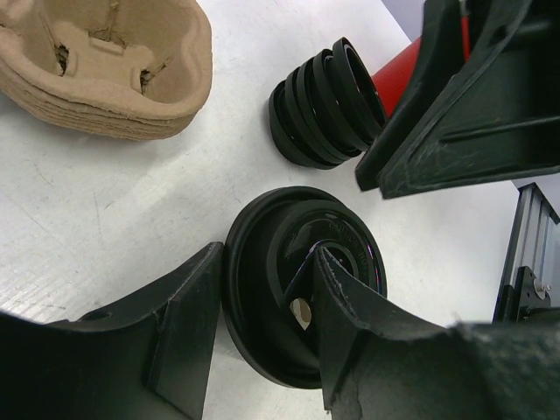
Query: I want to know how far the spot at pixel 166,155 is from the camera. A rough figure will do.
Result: around 9 in
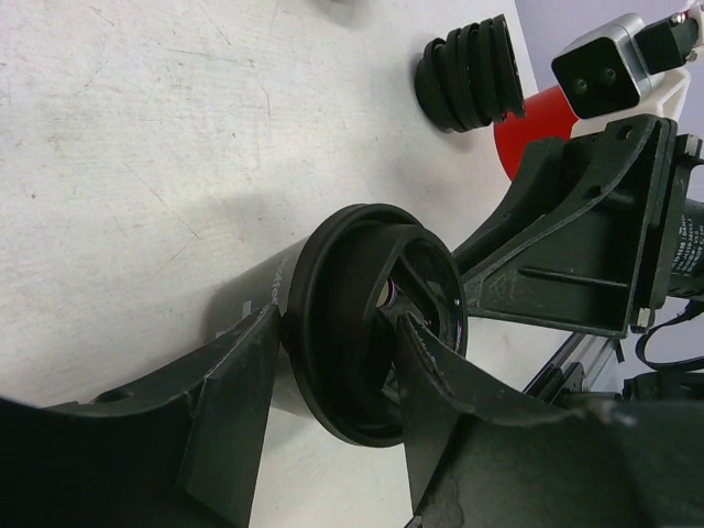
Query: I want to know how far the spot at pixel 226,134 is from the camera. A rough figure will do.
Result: around 9 in
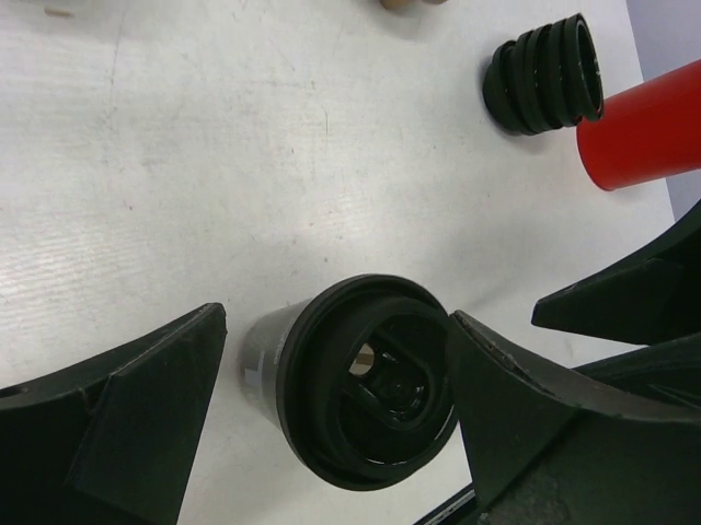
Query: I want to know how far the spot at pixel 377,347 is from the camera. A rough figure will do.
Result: around 7 in
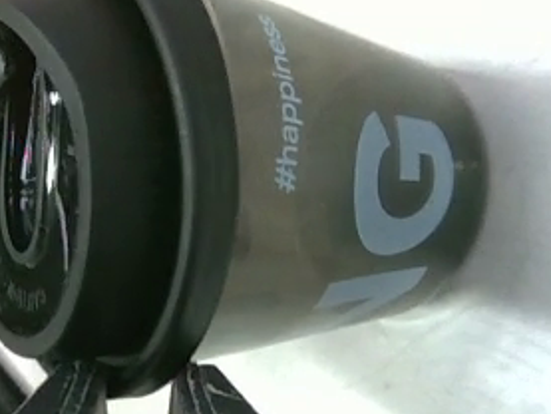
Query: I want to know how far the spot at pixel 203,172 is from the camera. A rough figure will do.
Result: around 4 in
